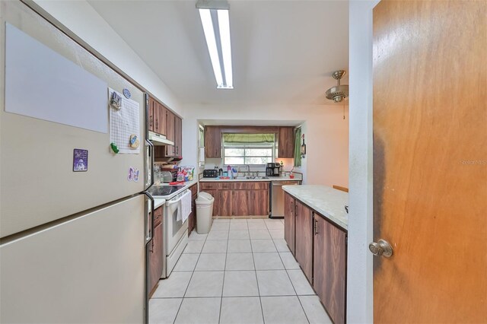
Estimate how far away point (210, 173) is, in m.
4.051
